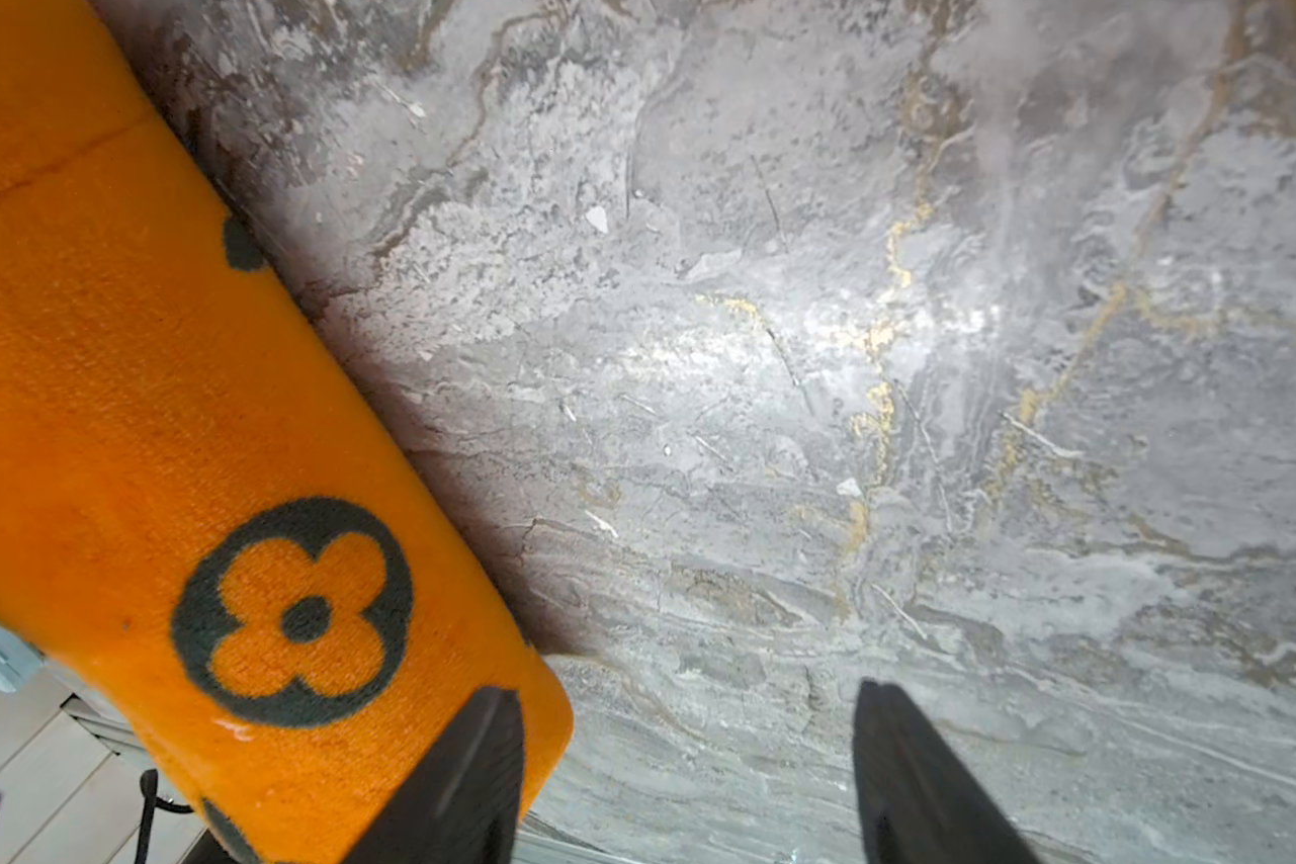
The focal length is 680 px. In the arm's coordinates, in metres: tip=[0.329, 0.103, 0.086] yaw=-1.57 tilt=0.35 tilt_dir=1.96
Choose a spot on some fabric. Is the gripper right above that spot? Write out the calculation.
Fabric: pixel (55, 385)
Going straight down, the gripper lands at: (815, 384)
Error right in the image ≈ -0.156 m
Error up in the image ≈ 0.004 m
Image right, in the arm's axes = (cos(yaw), sin(yaw)) = (cos(-1.57), sin(-1.57)) = (0.001, -1.000)
Image up, in the arm's axes = (-sin(yaw), cos(yaw)) = (1.000, 0.001)
Move = error right × image right + error up × image up = -0.156 × (0.001, -1.000) + 0.004 × (1.000, 0.001) = (0.004, 0.156) m
Target = tip + move = (0.329, 0.103) + (0.004, 0.156) = (0.333, 0.259) m
Length of the move = √(0.004² + 0.156²) = 0.156 m
Lined up (within 0.02 m)? 0.156 ≥ 0.02, so no
